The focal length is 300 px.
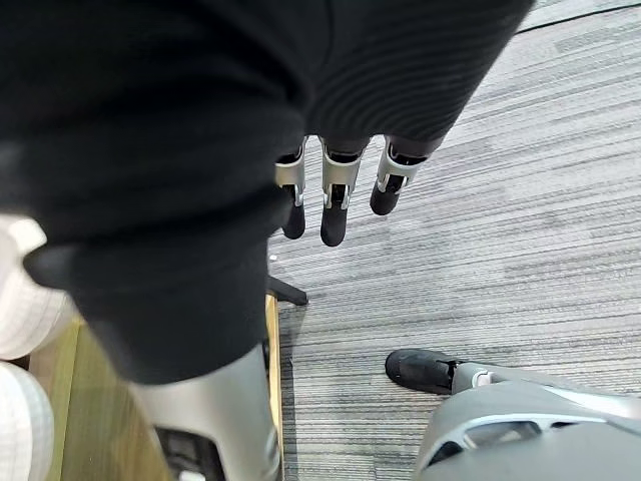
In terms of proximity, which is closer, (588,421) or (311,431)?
(588,421)

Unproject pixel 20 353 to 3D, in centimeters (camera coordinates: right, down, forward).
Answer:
(-16.4, 5.7, 16.6)

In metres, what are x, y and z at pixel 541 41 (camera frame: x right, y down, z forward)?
(0.444, -0.405, 0.572)

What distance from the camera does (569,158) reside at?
1.668 ft

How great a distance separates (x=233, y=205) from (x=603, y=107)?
0.730 meters

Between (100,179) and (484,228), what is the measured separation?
590mm

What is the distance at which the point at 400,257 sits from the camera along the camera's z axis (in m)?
0.563

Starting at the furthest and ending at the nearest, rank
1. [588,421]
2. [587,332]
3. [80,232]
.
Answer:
[587,332]
[588,421]
[80,232]

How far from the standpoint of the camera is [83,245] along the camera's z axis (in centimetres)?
4.3

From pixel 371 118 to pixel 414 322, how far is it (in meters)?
0.506

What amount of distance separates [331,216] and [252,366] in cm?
11.8

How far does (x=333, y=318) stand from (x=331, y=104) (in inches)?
21.05

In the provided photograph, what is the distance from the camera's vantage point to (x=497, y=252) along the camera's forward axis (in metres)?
0.512

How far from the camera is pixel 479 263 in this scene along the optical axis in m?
0.517

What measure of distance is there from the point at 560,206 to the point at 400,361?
14.55 inches

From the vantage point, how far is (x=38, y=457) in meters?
0.149

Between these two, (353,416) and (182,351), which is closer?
(182,351)

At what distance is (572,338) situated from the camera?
0.449 m

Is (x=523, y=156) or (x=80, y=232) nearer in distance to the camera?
(x=80, y=232)

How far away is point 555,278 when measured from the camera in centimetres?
47.5

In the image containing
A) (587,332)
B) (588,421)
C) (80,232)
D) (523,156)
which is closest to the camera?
(80,232)

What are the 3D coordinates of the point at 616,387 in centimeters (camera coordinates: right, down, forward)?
(43.5, 19.5, 41.7)

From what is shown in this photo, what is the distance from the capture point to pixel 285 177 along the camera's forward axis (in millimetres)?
131
